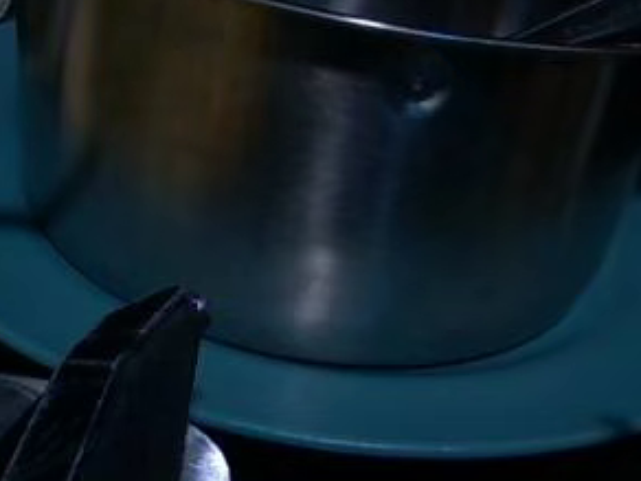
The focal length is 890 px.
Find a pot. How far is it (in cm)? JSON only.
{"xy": [284, 119], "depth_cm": 15.6}
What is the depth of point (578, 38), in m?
0.183
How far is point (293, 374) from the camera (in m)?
0.164
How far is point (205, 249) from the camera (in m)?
0.168
